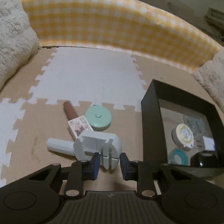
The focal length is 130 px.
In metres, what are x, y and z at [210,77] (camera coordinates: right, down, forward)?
(0.429, -0.164, 0.432)

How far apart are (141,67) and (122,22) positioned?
0.573ft

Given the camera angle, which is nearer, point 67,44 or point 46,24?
point 46,24

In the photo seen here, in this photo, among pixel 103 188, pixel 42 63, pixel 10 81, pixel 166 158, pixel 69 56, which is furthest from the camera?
pixel 69 56

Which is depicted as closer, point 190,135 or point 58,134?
point 58,134

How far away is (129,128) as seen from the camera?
24.1 cm

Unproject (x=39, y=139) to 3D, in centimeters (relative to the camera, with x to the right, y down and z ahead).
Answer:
(-12.2, 4.3, 18.9)

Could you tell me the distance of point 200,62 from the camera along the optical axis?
47.5cm

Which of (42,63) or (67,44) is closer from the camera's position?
(42,63)

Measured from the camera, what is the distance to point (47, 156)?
174 mm

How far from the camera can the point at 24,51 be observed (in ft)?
0.899

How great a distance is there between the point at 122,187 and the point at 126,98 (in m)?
0.192

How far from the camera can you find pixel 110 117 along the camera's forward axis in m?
0.232

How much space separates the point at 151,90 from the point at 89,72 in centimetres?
18.1

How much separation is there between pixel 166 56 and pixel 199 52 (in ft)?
0.542

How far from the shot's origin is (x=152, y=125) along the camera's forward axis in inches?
7.96

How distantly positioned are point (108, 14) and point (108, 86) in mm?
255

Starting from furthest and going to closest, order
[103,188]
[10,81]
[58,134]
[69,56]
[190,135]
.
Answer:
1. [69,56]
2. [10,81]
3. [190,135]
4. [58,134]
5. [103,188]

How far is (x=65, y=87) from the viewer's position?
0.912 feet

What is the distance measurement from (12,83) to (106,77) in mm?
257

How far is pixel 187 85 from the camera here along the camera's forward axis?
1.417ft

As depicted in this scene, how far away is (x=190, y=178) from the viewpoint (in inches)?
2.60

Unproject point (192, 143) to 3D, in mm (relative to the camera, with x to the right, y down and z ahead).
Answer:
(172, 63, 227)
